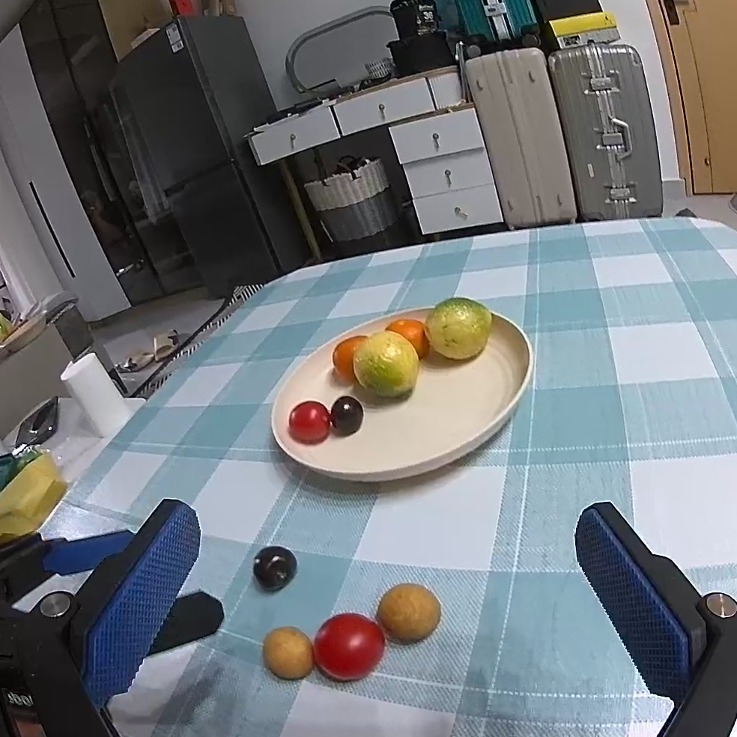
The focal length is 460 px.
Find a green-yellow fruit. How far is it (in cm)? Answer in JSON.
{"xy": [385, 360], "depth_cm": 32.9}
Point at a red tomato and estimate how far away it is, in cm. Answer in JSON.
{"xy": [347, 644], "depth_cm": 17.6}
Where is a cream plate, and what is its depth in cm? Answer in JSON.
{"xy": [460, 404], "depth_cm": 32.7}
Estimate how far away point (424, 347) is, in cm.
37.9
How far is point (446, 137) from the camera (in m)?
1.577
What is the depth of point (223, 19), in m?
1.669
